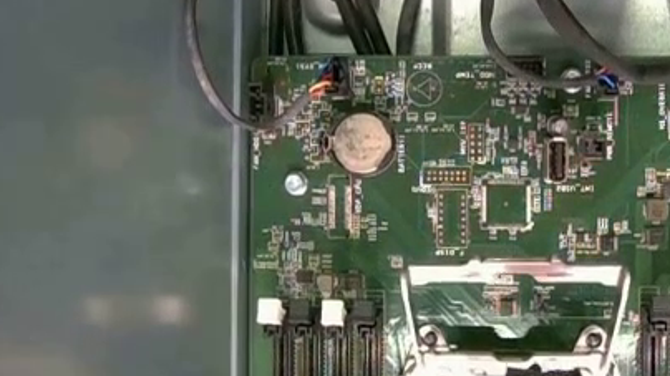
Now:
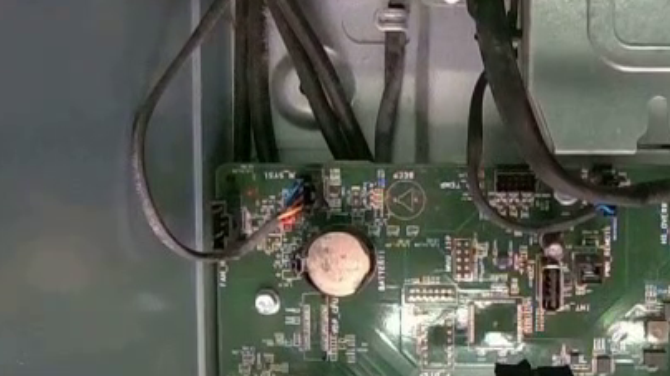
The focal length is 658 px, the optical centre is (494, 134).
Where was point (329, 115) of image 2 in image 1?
[355, 16]
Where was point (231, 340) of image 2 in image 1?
[261, 220]
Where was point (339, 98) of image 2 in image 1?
[364, 2]
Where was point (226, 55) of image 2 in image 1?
out of view
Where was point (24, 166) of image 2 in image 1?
out of view
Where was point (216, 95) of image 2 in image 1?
out of view
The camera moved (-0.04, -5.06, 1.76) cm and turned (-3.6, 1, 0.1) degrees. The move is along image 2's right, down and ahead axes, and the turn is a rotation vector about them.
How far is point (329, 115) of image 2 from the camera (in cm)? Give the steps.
Match in image 1: (355, 16)
Lens distortion: small
With the camera's turn undone = (355, 16) rotated by (3.6, -1, -0.1) degrees = (341, -28)
Parallax in y = -28 - 115 = -143 px
Pixels from centre = -28 - 134 = -162 px
Depth = (focal length * move down - pixels from centre * move ahead) / parallax = (658 * (-5.06) - (-162) * 1.76) / (-143) = (-3329.48 - (-285.12)) / (-143) = -3044.36 / (-143) = 21.3 cm
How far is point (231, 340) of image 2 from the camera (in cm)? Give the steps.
Match in image 1: (261, 220)
Lens distortion: small
With the camera's turn undone = (261, 220) rotated by (3.6, -1, -0.1) degrees = (250, 179)
Parallax in y = 179 - 340 = -161 px
Pixels from centre = 179 - 134 = 45 px
Depth = (focal length * move down - pixels from centre * move ahead) / parallax = (658 * (-5.06) - 45 * 1.76) / (-161) = (-3329.48 - 79.2) / (-161) = -3408.68 / (-161) = 21.2 cm
